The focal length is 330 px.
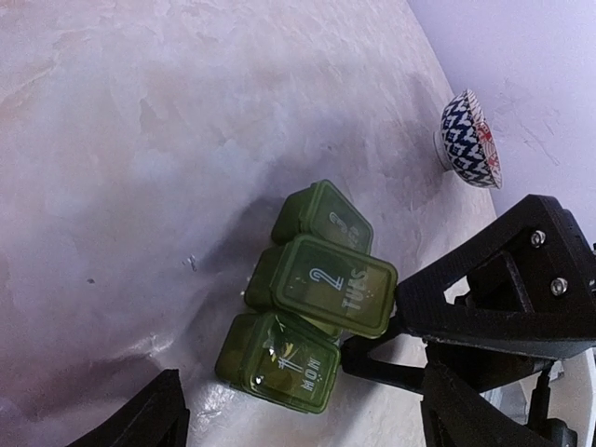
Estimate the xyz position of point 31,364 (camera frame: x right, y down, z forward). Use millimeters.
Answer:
(-76, 40, 66)

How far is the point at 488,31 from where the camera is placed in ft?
1.534

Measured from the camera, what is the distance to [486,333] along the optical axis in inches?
3.71

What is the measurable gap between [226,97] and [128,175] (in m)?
0.061

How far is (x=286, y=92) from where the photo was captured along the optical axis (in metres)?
0.170

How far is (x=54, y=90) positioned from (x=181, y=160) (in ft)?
0.181

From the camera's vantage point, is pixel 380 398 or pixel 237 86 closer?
pixel 237 86

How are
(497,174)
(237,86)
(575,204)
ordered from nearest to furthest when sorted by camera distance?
(237,86) < (497,174) < (575,204)

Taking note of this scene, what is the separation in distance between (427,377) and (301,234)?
66 millimetres

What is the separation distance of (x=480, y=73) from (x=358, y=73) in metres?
0.440

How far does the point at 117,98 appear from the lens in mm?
101

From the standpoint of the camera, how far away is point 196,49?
131 millimetres

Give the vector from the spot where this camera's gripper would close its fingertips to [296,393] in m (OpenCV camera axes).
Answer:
(-0.002, 0.007, 0.008)

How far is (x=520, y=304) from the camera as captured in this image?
10.9 centimetres

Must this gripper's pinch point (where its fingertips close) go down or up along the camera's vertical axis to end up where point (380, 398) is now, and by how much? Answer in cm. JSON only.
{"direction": "down", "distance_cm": 5.5}

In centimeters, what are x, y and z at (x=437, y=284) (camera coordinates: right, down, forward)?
(4.9, 2.2, 10.9)

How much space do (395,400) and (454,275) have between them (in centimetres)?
12.3

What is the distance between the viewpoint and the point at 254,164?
0.143 metres

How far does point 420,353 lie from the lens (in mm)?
221

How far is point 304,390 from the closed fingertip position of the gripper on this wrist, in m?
0.013

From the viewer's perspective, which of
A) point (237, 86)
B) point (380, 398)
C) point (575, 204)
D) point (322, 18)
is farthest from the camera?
point (575, 204)

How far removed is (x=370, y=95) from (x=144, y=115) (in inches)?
7.39

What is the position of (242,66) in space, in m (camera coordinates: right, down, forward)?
(-0.028, -0.078, 0.150)

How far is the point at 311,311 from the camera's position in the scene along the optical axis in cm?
10.4

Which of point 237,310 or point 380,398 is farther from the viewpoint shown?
point 380,398

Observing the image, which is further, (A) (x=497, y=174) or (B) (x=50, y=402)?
(A) (x=497, y=174)

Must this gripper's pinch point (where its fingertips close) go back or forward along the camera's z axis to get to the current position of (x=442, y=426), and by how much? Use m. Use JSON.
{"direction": "back", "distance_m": 0.017}
